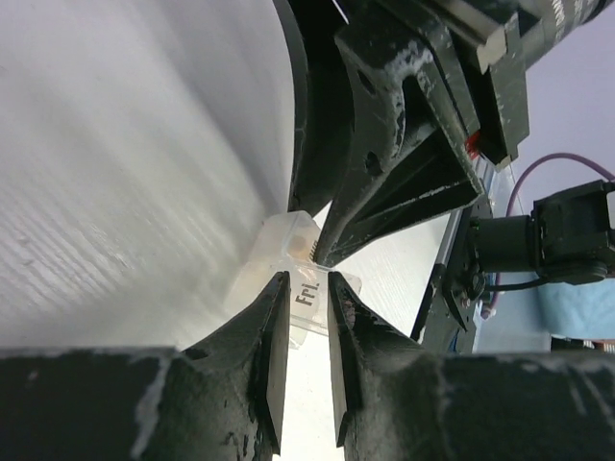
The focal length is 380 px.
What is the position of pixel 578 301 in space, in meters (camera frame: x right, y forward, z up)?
(0.484, 0.678, -0.130)

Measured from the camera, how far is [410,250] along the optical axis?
32.3cm

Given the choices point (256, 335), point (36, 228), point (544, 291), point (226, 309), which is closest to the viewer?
point (256, 335)

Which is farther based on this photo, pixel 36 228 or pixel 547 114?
pixel 547 114

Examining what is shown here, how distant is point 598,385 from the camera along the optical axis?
3.3 centimetres

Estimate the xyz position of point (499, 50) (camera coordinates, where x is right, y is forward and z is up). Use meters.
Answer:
(0.040, 0.081, 0.039)

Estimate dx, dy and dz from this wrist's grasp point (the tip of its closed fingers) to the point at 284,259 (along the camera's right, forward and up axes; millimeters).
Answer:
(-11, 25, 5)

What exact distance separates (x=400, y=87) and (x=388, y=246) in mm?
217

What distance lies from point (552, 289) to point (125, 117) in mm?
782

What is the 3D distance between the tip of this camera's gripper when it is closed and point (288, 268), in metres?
0.03

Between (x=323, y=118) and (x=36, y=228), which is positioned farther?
(x=323, y=118)

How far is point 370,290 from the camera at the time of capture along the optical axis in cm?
26.4

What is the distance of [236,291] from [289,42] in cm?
10.6

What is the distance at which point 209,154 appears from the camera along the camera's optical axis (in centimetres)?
16.8

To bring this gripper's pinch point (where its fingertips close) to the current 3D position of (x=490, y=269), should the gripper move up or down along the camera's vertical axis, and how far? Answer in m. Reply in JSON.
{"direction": "down", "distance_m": 0.024}

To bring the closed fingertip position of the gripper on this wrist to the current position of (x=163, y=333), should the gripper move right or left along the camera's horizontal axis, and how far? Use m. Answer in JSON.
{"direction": "left", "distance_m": 0.055}

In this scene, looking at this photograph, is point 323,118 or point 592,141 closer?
point 323,118

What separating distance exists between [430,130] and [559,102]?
60.3 centimetres

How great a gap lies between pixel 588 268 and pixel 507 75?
0.31 meters

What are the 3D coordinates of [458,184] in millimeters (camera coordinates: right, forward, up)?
(59, 152, 18)

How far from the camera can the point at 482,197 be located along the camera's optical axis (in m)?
0.48

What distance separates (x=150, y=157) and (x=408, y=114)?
3.89 inches

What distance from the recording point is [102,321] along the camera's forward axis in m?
0.13

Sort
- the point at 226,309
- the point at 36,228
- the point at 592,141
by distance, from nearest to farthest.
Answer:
the point at 36,228, the point at 226,309, the point at 592,141

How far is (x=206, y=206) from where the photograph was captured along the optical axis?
16.4 centimetres

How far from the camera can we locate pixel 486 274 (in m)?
0.43

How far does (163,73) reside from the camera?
0.15 meters
